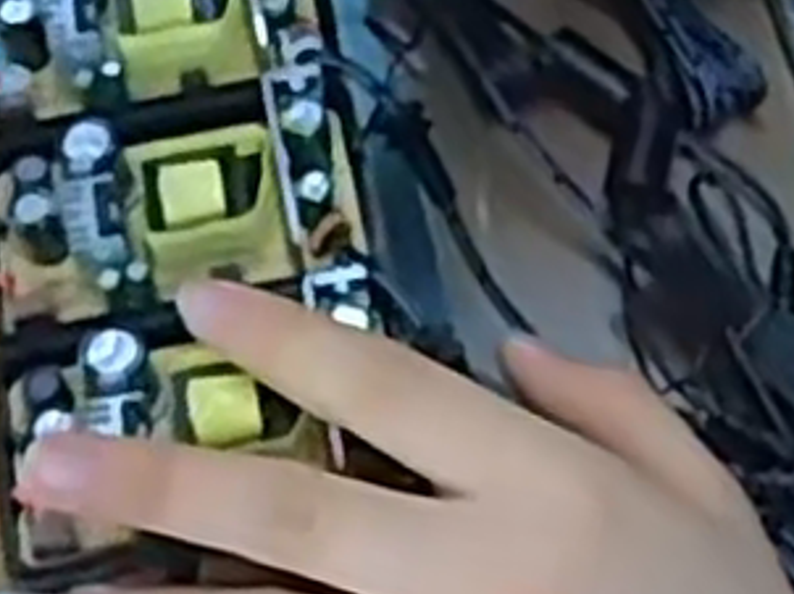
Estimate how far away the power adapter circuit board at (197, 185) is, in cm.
35.9
